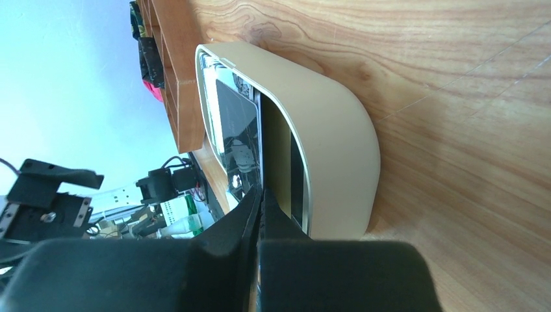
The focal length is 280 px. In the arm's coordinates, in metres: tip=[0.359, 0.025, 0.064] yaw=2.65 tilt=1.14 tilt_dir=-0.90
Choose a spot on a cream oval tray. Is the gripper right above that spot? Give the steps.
Cream oval tray: pixel (331, 142)
Where the gripper would land: (284, 184)
Gap right in the picture ≈ 0.032 m
Gap up in the picture ≈ 0.039 m
Picture right, in the arm's axes = (cos(yaw), sin(yaw)) = (cos(2.65), sin(2.65)) = (-0.882, 0.472)
Picture up, in the arm's axes = (-sin(yaw), cos(yaw)) = (-0.472, -0.882)
Move = gap right * picture right + gap up * picture up = 0.032 * (-0.882, 0.472) + 0.039 * (-0.472, -0.882) = (-0.047, -0.019) m
Goal = tip + move = (0.359, 0.025) + (-0.047, -0.019) = (0.312, 0.006) m
Length of the move = sqrt((-0.047)^2 + (-0.019)^2) = 0.051 m
Lined up (within 0.02 m)? 0.051 >= 0.02, so no
